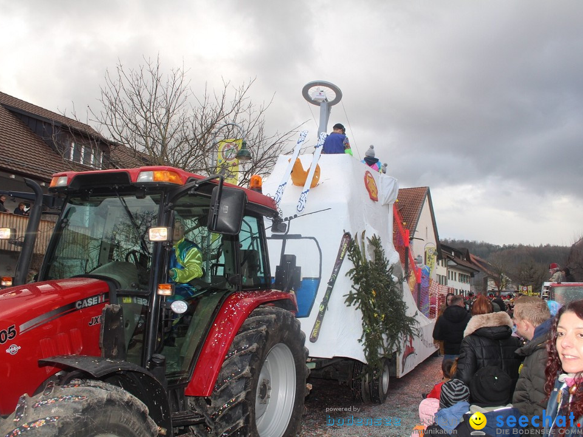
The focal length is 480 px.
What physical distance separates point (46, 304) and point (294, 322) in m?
2.03

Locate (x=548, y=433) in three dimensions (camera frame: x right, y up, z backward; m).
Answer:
(1.16, -0.97, -2.21)

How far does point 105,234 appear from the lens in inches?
135

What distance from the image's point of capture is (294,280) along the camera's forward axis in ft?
18.9

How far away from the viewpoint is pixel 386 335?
20.6 feet

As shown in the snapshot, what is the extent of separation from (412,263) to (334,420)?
3416mm

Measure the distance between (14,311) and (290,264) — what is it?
122 inches

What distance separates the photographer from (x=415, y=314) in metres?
7.49

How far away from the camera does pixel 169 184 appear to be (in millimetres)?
3249

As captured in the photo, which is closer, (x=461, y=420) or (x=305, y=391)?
(x=461, y=420)

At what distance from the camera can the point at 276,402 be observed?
4.15 metres

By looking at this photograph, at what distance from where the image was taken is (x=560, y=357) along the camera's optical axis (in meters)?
2.21

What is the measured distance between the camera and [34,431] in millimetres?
2127

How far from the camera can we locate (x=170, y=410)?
3.02 meters

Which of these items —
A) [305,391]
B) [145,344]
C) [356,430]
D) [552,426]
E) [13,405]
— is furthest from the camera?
[356,430]

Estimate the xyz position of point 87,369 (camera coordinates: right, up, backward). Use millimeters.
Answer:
(-1049, -778, -2465)

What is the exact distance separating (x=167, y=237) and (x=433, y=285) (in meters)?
7.54

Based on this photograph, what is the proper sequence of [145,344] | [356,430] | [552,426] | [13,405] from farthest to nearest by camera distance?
[356,430]
[145,344]
[13,405]
[552,426]

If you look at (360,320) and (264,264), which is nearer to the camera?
(264,264)

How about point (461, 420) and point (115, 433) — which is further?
point (461, 420)

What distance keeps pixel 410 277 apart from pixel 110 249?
557 cm

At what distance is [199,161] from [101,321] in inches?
313

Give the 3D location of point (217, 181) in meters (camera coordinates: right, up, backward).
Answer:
(-0.58, 0.29, -3.78)
